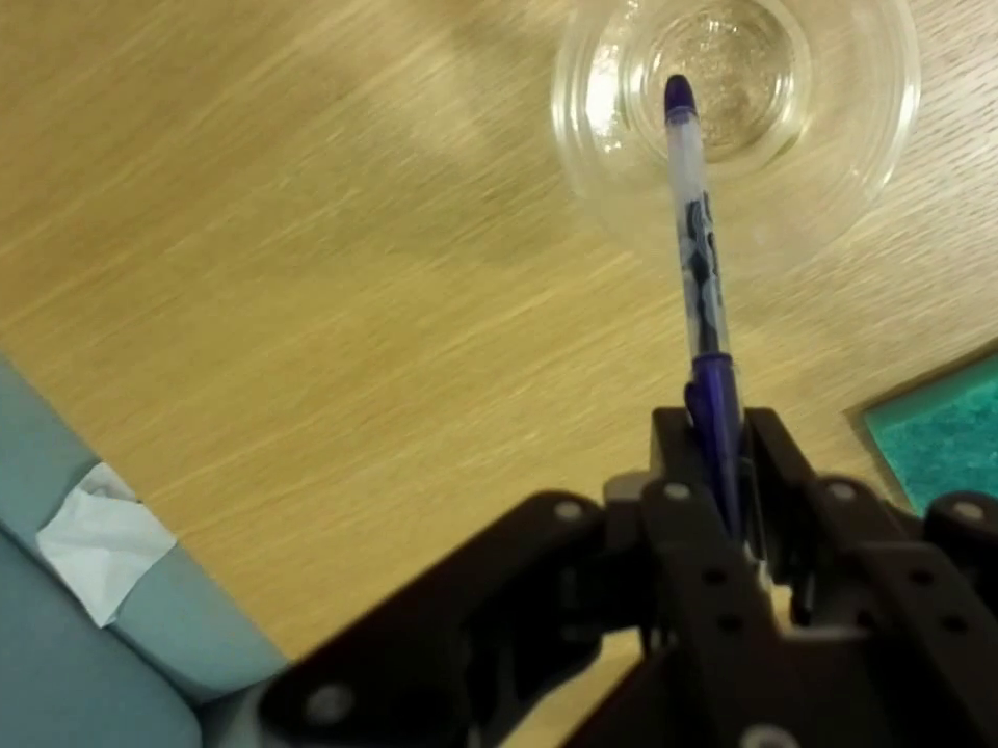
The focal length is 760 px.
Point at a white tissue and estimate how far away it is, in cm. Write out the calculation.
Location: (103, 541)
Opposite edges: (62, 505), (137, 580)
Size in pixels = √((137 - 62)² + (580 - 505)²) = 106 px
Actual size ≈ 9.8 cm
Depth = focal length · actual size / size in pixels = 760 · 9.8 / 106 = 70.3 cm
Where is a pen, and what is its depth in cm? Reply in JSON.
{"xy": [708, 393], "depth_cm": 15.1}
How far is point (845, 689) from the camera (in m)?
0.086
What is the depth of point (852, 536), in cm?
11.2
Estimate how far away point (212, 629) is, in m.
0.773
